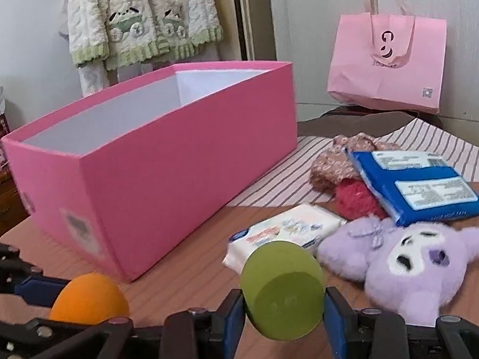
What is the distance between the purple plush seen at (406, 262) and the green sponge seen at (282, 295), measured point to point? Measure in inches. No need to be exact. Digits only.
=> 4
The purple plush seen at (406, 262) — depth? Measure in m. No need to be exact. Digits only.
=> 0.21
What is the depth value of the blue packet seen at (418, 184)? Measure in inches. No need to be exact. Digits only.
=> 11
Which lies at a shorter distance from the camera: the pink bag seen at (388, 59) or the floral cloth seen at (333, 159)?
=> floral cloth
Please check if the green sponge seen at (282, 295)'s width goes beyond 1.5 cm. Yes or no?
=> yes
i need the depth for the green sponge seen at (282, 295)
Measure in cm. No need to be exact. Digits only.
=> 13
